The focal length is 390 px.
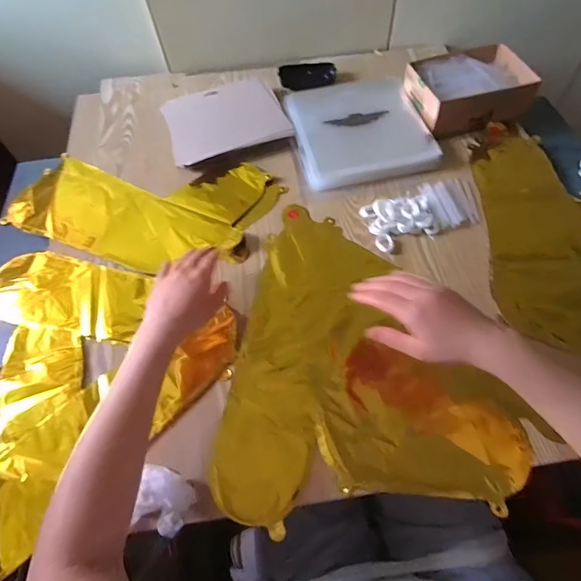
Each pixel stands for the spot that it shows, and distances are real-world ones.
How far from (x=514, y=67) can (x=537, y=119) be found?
10.2 centimetres

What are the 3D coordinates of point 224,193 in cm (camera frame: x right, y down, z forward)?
(-10.6, -15.5, 62.4)

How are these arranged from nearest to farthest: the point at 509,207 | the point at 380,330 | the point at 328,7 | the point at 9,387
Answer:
the point at 380,330 → the point at 9,387 → the point at 509,207 → the point at 328,7

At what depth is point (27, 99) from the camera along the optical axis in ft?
3.030

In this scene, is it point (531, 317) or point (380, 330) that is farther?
point (531, 317)

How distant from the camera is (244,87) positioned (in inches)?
28.50

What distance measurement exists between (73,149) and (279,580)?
0.758 meters

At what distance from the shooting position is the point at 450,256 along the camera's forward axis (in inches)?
22.06

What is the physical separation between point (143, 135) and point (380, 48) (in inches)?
21.12

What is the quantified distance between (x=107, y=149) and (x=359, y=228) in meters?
0.475

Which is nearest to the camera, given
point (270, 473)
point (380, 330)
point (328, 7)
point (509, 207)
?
point (380, 330)

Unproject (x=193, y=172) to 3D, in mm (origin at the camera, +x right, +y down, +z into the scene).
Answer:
(-163, -199, 659)

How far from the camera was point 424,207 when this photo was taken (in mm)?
583

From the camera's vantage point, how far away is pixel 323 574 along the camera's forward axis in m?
0.528

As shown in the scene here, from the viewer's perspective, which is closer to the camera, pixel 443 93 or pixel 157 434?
pixel 157 434

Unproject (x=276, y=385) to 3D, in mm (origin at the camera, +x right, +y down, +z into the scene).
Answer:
(-17, 115, 477)

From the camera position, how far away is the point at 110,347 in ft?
1.665

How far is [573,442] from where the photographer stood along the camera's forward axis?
357mm

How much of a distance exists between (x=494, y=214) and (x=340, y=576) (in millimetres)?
610

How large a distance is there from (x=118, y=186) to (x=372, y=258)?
17.14 inches

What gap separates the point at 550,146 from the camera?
662 millimetres

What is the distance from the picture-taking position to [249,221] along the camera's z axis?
0.598 m
